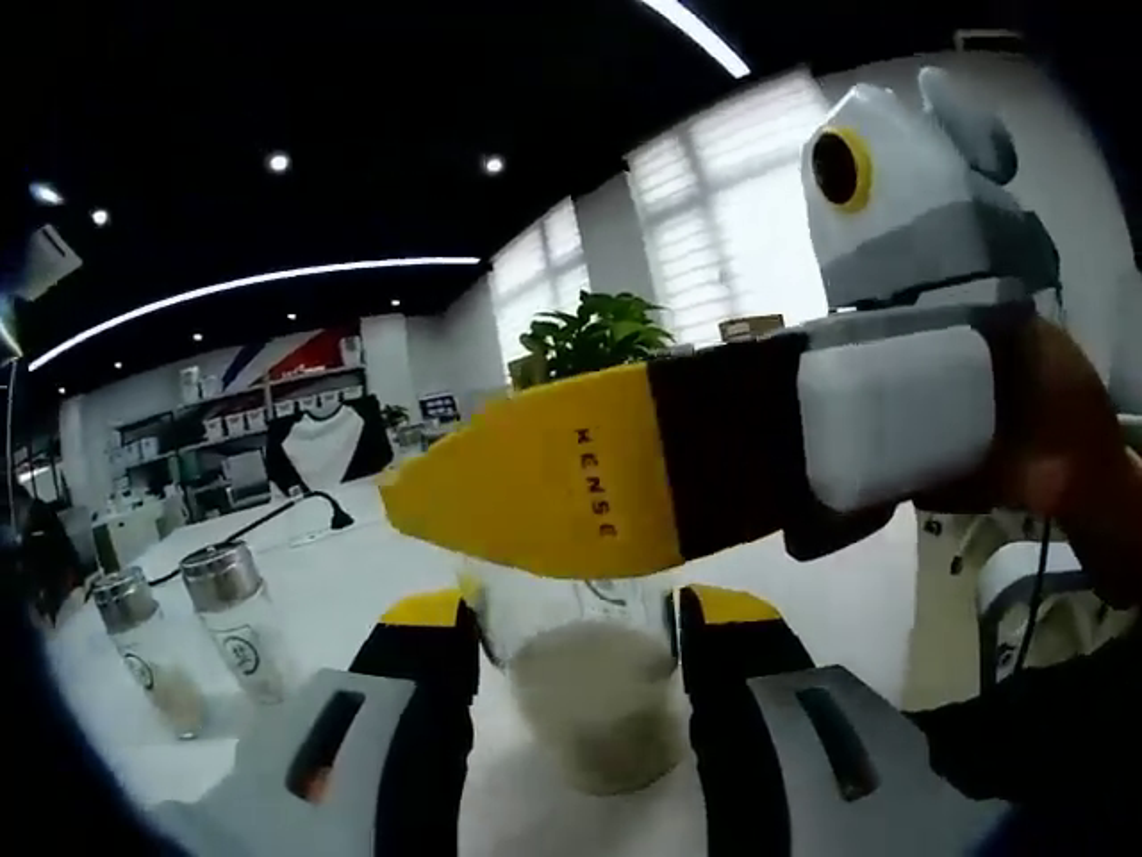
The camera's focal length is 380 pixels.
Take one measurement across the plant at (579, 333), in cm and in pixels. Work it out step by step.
Physical span: about 34.4 cm
Endpoints: (524, 346), (649, 317)
Span in pixels = sqrt((649 - 524)^2 + (346 - 317)^2) = 128 px
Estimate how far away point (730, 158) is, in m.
1.91
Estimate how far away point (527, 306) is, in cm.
393.7
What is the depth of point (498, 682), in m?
0.14
